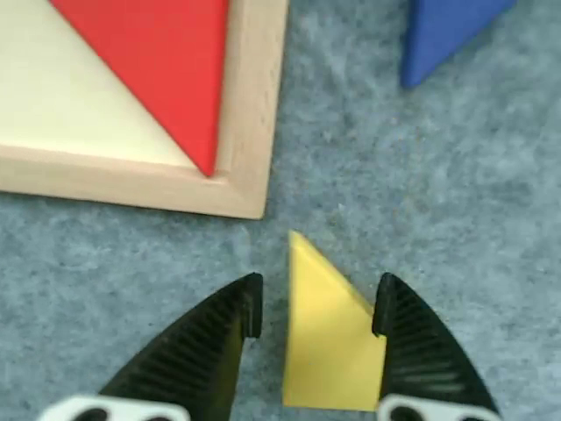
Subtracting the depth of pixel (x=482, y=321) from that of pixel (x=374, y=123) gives -1.3 inches.
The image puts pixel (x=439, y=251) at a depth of 4.9 inches.
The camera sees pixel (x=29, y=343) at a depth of 5.4 inches.
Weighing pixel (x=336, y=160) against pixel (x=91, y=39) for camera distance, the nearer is pixel (x=91, y=39).
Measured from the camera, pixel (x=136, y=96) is 3.5 inches away.
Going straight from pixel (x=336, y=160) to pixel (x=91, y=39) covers 2.5 inches.
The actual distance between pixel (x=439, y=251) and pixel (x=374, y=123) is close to 1.9 inches.
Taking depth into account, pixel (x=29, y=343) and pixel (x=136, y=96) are 4.0 inches apart.
